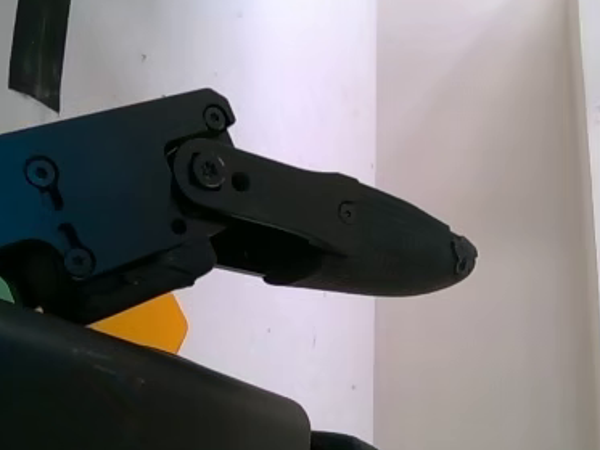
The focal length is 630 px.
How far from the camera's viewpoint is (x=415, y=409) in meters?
0.674

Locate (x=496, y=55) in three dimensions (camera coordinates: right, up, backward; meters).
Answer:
(0.230, 0.199, -0.767)

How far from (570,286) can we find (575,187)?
109 mm

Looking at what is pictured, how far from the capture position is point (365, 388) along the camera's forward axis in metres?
0.663

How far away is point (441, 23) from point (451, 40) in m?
0.028

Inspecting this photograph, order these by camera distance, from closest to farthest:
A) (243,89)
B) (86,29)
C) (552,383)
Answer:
(86,29)
(243,89)
(552,383)

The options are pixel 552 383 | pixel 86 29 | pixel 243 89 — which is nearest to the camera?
pixel 86 29

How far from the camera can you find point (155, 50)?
0.345 m

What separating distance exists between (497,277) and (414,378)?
14.1 cm

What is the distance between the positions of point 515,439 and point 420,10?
0.517 metres

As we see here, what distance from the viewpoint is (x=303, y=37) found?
1.825 ft

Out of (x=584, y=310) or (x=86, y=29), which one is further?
(x=584, y=310)

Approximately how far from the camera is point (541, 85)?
740 millimetres

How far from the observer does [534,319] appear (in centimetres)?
66.8

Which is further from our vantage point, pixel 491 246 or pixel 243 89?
pixel 491 246

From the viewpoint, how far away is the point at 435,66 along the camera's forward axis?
786 mm

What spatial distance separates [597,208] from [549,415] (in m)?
0.210

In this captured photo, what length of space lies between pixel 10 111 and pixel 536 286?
0.574 metres

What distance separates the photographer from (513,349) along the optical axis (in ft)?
2.181

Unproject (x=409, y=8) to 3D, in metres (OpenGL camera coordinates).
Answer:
(0.136, 0.271, -0.815)

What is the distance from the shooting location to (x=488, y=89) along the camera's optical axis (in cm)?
76.0

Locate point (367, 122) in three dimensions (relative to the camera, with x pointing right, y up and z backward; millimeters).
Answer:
(77, 118, -746)
